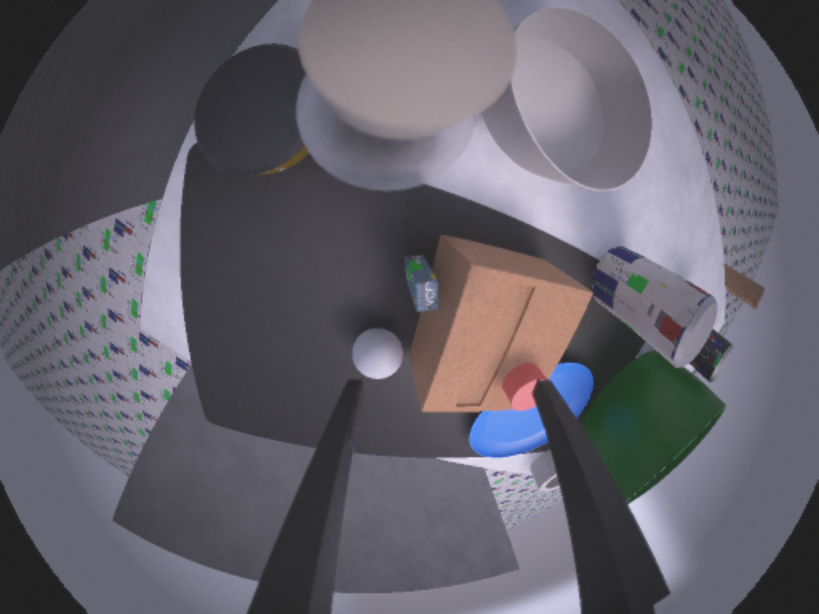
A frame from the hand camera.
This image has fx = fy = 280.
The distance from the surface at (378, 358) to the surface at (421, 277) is 6.9 centimeters.
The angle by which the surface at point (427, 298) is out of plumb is 89°.
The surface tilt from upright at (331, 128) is 24°.
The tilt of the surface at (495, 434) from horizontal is 2°.
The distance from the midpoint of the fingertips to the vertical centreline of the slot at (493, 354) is 4.4 centimeters.
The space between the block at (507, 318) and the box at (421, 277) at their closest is 0.5 centimeters.
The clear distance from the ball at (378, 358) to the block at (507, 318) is 1.1 centimeters.
